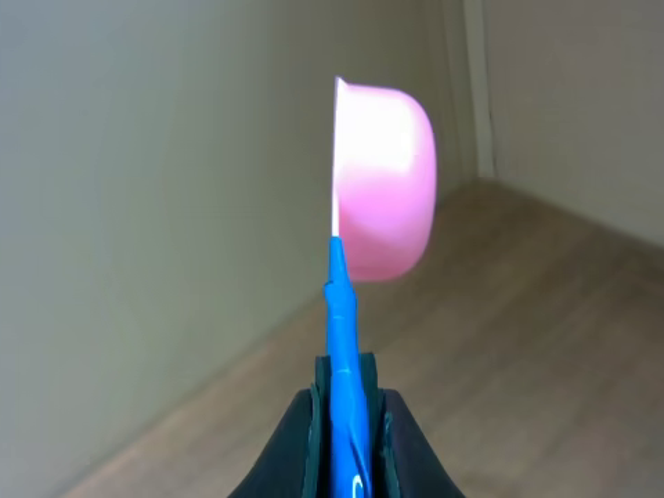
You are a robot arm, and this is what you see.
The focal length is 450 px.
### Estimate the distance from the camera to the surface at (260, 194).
0.527 metres

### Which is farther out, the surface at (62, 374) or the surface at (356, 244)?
The surface at (62, 374)

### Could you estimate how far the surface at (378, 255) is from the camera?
0.139 metres

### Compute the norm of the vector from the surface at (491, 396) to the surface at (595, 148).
0.330 metres

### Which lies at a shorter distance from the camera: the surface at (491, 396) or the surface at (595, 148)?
The surface at (491, 396)

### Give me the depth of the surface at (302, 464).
0.064 metres

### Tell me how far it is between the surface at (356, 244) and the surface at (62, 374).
0.474 metres

